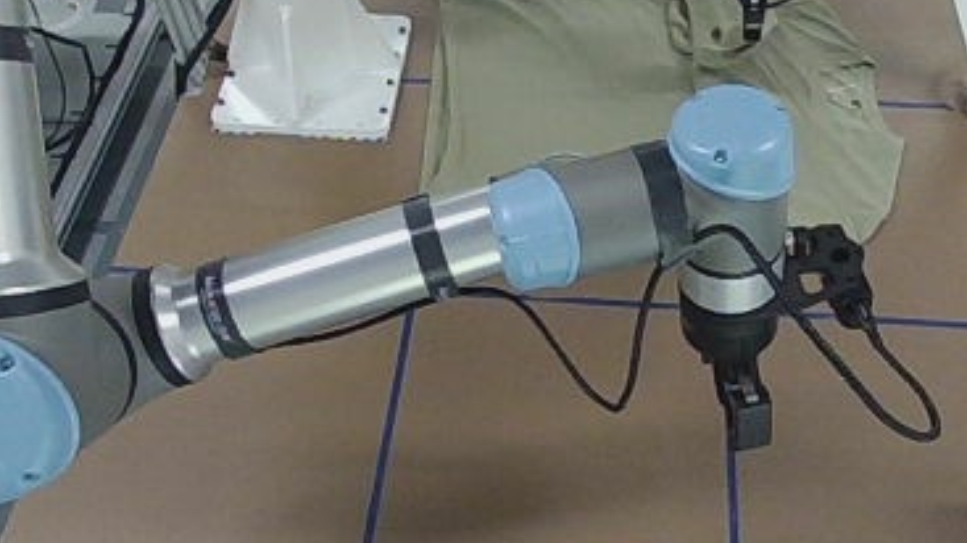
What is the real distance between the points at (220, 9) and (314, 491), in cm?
76.7
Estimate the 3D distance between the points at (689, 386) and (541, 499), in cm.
23.3
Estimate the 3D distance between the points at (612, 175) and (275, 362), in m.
0.710
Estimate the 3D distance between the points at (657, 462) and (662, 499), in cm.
4.7
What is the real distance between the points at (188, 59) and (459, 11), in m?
0.429
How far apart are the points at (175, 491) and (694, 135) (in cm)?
77.8
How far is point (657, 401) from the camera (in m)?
1.160
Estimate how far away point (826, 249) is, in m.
0.719
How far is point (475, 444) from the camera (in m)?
1.129
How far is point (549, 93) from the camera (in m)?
1.473
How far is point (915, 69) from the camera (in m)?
1.508
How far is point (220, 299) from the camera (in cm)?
72.1
